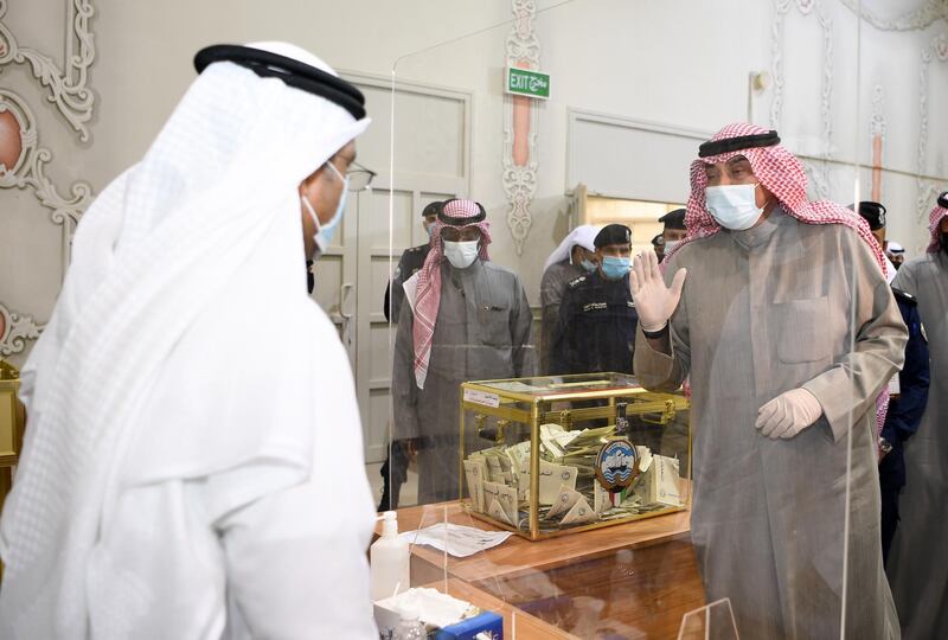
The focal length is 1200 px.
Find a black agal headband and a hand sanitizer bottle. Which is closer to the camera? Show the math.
Black agal headband: pixel (287, 74), depth ≈ 174.4 cm
Hand sanitizer bottle: pixel (389, 561), depth ≈ 242.6 cm
Comparison: 174.4 < 242.6
Answer: black agal headband
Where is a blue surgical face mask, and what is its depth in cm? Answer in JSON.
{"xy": [333, 223], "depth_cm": 184.2}
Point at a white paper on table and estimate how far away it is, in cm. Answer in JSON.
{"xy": [456, 538], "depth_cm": 272.7}
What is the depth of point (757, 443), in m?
2.070
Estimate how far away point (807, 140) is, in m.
2.031
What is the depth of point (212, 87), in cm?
173.5
